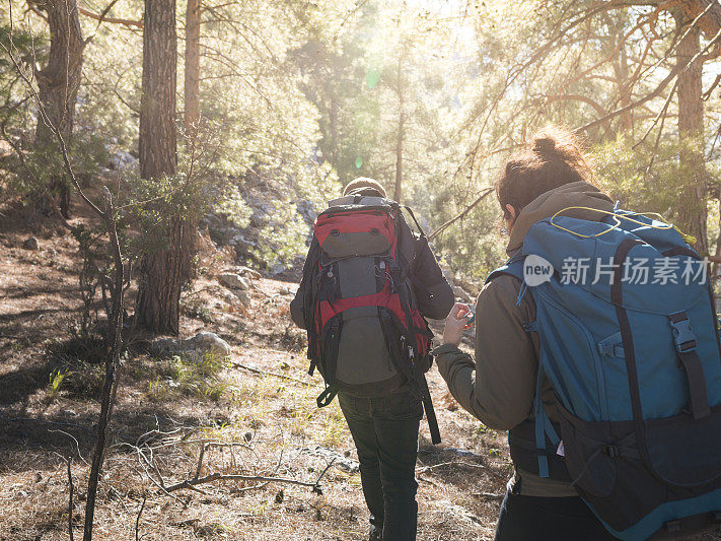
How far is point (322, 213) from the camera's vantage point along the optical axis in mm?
2269

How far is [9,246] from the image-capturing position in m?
8.84

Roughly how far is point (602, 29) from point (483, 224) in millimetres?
7873

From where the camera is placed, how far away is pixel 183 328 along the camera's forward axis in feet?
22.8

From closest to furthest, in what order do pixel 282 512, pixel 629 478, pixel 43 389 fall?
pixel 629 478 < pixel 282 512 < pixel 43 389

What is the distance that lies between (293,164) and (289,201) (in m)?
0.66

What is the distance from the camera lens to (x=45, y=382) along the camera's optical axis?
4.37 metres

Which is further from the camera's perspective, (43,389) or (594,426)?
(43,389)

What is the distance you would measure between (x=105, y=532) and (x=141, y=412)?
1.88 meters

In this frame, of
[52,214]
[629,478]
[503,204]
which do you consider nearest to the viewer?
[629,478]

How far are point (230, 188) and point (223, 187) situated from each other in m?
0.15

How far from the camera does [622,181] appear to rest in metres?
4.16

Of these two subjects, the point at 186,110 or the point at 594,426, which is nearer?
the point at 594,426

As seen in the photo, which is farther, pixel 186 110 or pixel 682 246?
pixel 186 110

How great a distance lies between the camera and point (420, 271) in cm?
239

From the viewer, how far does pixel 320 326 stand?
7.14ft

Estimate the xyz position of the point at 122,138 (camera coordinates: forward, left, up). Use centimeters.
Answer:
(1101, 530, 293)

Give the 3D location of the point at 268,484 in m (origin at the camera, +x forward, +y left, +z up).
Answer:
(3.21, 0.59, -1.37)

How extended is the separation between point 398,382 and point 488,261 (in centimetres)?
1637

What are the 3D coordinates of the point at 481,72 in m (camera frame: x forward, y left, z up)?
(7.27, -1.72, 2.83)

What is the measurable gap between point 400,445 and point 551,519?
36.8 inches

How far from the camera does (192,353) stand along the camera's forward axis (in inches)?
222

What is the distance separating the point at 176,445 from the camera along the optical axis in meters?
3.60
